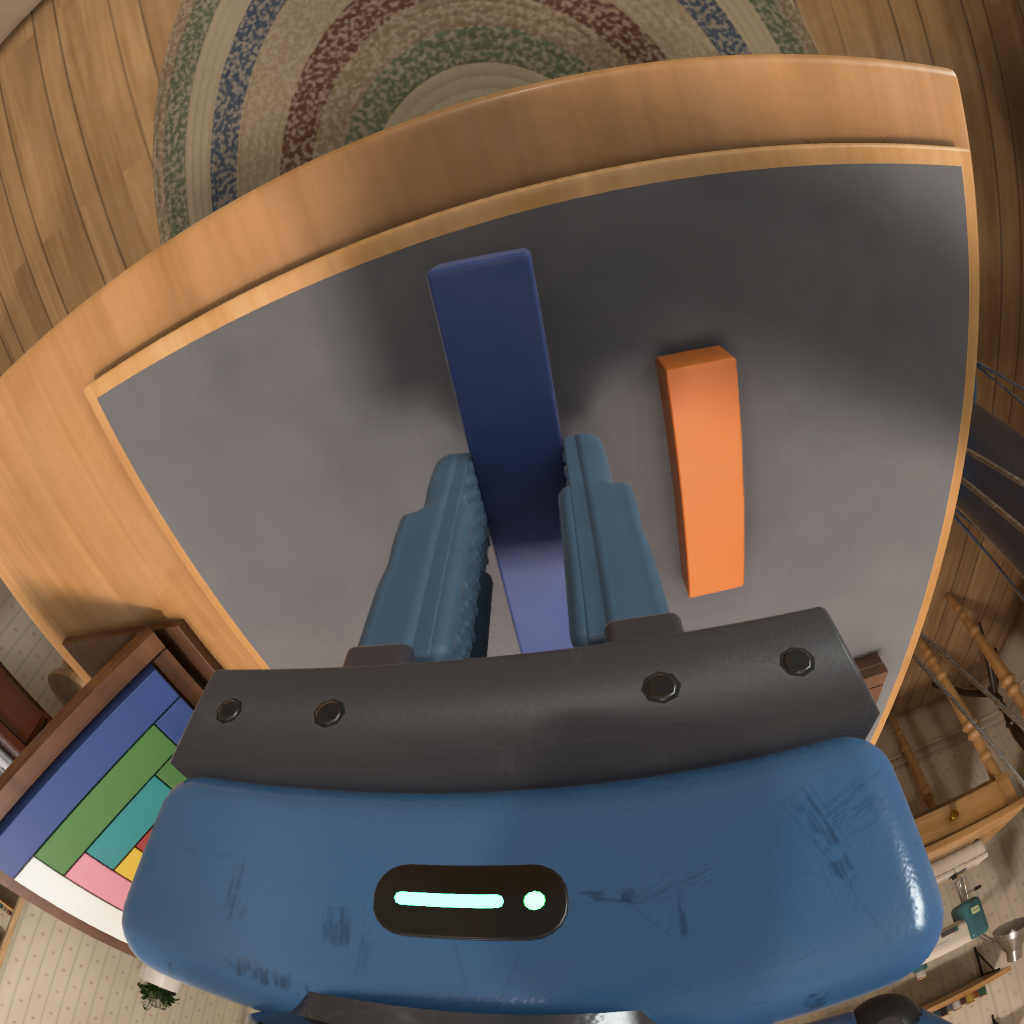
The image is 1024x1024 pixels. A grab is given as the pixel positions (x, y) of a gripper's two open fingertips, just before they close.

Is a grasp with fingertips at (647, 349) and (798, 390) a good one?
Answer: No

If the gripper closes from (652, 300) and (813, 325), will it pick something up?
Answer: No

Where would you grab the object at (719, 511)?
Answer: [[644, 489], [758, 465]]

